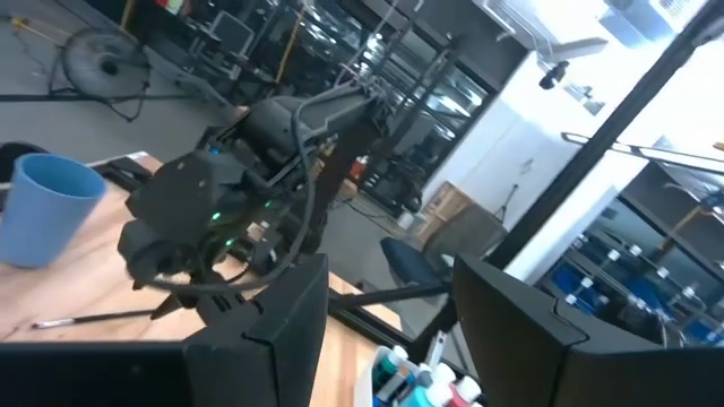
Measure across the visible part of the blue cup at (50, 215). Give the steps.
True size: about 13.8 cm
Edge pixels: (38, 267), (64, 157)
Size in pixels = sqrt((64 - 38)^2 + (267 - 157)^2) = 113 px
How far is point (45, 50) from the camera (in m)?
2.998
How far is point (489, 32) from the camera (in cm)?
434.4
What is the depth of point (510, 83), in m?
4.365
